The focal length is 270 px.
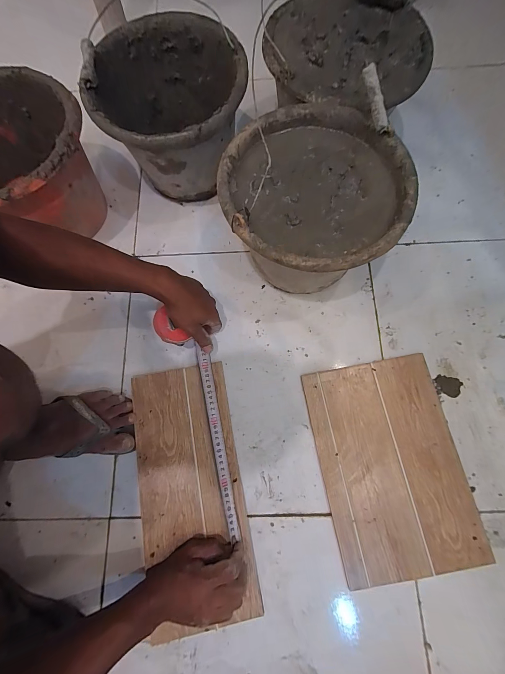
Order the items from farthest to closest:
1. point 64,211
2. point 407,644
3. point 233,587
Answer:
point 64,211 → point 407,644 → point 233,587

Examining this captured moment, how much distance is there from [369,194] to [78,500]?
0.70 metres

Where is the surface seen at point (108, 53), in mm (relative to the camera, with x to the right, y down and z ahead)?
(-265, -521, 504)

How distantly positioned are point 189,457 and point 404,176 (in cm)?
55.0

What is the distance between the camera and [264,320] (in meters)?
0.55

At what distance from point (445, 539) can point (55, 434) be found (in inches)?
25.33

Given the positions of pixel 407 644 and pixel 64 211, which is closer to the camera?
pixel 407 644

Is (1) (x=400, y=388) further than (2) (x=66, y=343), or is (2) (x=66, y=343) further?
(2) (x=66, y=343)

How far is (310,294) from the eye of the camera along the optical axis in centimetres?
55.0

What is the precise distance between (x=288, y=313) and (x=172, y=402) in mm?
277

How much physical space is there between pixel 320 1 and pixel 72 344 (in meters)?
0.79

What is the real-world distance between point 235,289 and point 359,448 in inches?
14.70

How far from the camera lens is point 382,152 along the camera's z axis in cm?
42.1

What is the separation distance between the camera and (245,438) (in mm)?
488

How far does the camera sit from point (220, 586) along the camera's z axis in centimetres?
36.9

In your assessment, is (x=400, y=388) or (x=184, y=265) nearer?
(x=400, y=388)

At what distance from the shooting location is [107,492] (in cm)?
47.9

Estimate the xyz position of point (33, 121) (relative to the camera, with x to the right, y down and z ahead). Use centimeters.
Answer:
(-42.3, -41.6, 52.9)

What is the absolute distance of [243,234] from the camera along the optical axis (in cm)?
37.5

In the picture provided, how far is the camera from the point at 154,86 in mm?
551

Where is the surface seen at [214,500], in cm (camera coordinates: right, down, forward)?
(-6.2, 26.9, 45.2)

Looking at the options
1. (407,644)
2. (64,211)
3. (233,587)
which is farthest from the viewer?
(64,211)

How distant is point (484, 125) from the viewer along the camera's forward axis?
0.65m
